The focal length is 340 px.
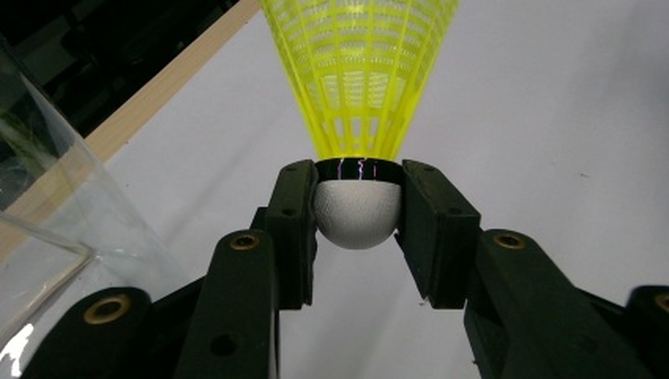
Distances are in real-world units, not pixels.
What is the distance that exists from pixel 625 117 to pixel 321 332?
0.839 ft

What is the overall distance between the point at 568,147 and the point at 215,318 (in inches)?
10.37

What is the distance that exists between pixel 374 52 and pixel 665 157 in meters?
0.246

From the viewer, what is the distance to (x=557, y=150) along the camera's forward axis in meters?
0.237

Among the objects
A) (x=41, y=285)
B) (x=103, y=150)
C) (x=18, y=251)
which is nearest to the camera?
(x=41, y=285)

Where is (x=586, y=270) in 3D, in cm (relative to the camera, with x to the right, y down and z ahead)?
(14.2, 4.6, 19.1)

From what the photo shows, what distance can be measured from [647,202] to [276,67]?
322mm

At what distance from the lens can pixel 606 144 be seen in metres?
0.232

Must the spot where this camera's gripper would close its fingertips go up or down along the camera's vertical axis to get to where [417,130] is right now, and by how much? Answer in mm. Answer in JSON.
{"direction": "up", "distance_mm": 49}

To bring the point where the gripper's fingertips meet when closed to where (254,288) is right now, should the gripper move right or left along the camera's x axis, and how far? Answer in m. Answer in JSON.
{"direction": "left", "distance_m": 0.024}

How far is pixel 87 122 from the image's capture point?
145.3cm

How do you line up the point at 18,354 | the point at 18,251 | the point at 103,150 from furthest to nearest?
1. the point at 103,150
2. the point at 18,251
3. the point at 18,354

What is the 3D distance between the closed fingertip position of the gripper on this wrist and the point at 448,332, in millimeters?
121

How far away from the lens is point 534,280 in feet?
0.185

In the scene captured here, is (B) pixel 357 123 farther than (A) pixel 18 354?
No

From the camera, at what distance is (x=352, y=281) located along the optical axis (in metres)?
0.216

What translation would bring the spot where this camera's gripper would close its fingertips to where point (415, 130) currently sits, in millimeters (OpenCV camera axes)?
(55, -49, 162)

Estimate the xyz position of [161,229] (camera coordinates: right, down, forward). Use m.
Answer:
(-0.137, 0.032, 0.270)

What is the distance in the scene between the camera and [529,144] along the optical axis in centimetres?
24.4

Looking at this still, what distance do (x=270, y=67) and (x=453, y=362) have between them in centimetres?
31.3

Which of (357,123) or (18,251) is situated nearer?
(357,123)

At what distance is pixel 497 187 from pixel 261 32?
1.038 ft

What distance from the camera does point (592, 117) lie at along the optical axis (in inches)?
9.68

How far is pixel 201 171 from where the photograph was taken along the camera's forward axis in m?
0.296

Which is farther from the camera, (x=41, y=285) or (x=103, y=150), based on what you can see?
(x=103, y=150)

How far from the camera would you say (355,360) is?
0.191 m

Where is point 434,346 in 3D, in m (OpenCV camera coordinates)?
(0.055, 0.086, 0.186)
